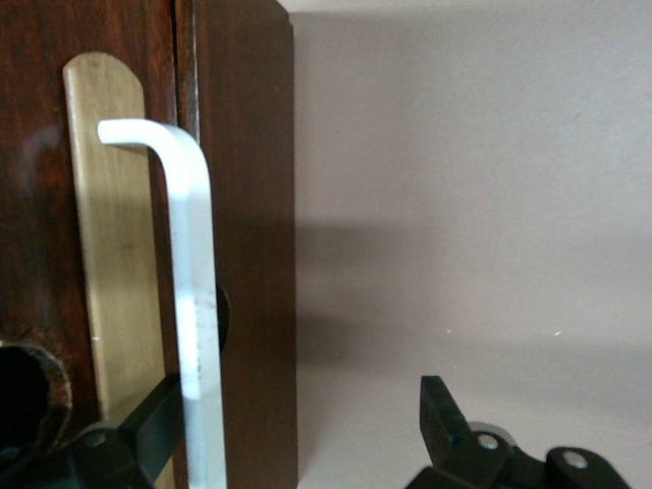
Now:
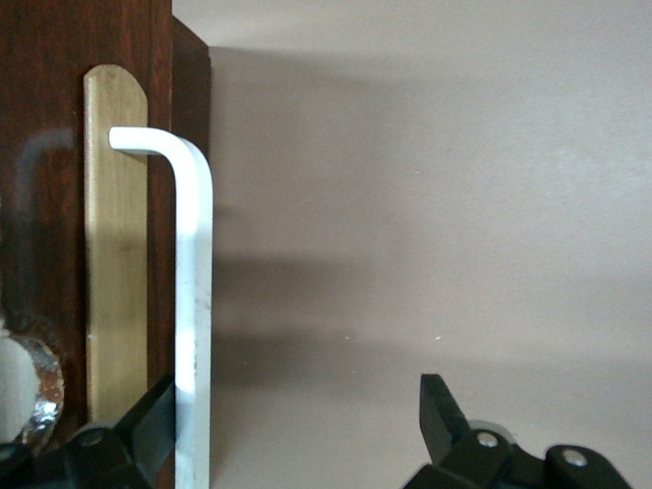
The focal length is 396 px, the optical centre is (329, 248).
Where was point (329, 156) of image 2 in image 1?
[428, 129]
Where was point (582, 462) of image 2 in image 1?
on the gripper
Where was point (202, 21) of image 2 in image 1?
out of view
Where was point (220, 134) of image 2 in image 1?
[304, 111]
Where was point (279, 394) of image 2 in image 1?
[373, 387]
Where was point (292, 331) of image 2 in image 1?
[387, 322]
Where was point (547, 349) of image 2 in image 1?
out of view
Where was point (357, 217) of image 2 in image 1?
[461, 198]
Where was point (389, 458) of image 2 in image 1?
hidden
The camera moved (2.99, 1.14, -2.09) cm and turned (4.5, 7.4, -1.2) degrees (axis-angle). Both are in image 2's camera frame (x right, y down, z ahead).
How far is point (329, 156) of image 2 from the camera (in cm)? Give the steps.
In image 1: (428, 129)
Lens distortion: small
Corrected for the turn = (428, 129) rotated by (-4.5, -7.4, 1.2) degrees = (376, 166)
Parallax in x = 376 - 329 = 47 px
Pixels from centre = 376 - 329 = 47 px
Depth = (focal length · move right - pixels from centre · move ahead) / parallax = (396 · 2.99 - 47 · (-2.09)) / 47 = (1184.04 - (-98.23)) / 47 = 1282.27 / 47 = 27.3 cm
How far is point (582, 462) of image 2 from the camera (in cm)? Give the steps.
In image 1: it moves with the camera, so can't triangulate
Depth by eye ≈ 9.4 cm
